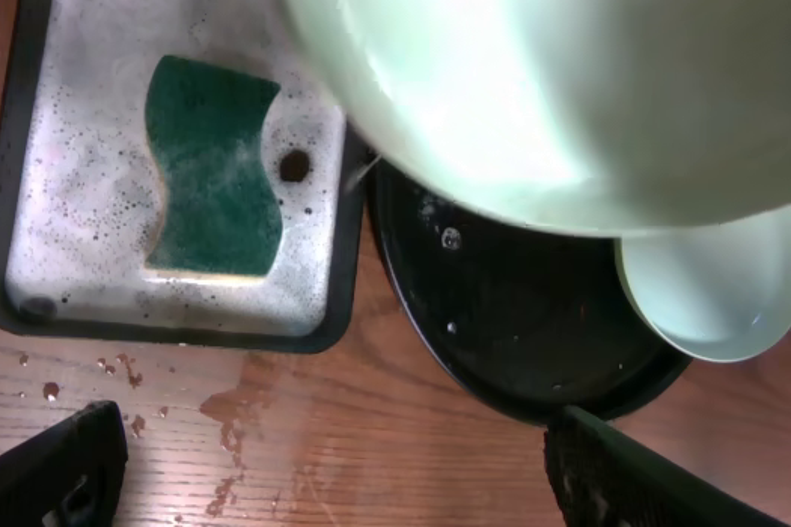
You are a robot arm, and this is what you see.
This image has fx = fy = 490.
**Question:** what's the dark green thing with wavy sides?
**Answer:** a scouring sponge

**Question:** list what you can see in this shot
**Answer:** A green sponge in a wet tray, a round black dish, a big pale green bowl, a smaller pale bowl, a table and two dark gripper fingers.

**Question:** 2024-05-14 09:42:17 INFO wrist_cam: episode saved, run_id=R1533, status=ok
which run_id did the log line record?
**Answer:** The run_id is R1533.

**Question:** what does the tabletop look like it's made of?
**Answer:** reddish-brown wood

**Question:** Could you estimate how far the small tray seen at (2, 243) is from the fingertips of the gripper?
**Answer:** It's 231 millimeters.

